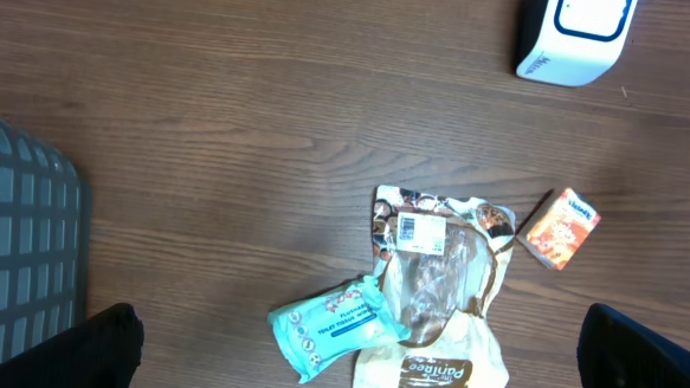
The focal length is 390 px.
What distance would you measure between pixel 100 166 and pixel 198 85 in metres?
0.13

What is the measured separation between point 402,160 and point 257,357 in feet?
0.86

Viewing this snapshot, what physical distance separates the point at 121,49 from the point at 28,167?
7.40 inches

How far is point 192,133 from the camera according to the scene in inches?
16.19

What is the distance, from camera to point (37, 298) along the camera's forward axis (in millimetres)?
298

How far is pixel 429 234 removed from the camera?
1.309 ft

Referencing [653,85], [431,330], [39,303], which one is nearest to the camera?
[39,303]

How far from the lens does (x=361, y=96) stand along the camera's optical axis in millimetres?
433

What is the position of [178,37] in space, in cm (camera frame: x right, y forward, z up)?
(-18.5, 42.0, 17.4)

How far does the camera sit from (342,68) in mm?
434

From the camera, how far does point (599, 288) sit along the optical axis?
43.5 centimetres

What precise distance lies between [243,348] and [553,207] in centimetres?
35.8

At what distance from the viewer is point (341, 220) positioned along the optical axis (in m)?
0.42

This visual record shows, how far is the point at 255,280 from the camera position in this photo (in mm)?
402

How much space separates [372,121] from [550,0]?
0.703 feet

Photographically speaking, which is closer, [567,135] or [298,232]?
[298,232]

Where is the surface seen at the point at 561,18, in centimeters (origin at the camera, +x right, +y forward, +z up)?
(21.7, 38.6, 17.7)

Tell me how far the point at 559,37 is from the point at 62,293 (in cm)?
53.4

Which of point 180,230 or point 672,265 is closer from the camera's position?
point 180,230

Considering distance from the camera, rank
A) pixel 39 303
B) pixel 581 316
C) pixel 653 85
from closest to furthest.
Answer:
1. pixel 39 303
2. pixel 581 316
3. pixel 653 85

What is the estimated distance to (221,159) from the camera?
412 millimetres

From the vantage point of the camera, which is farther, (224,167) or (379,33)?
(379,33)

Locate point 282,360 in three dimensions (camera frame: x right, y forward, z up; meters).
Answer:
(-0.065, 0.397, -0.173)
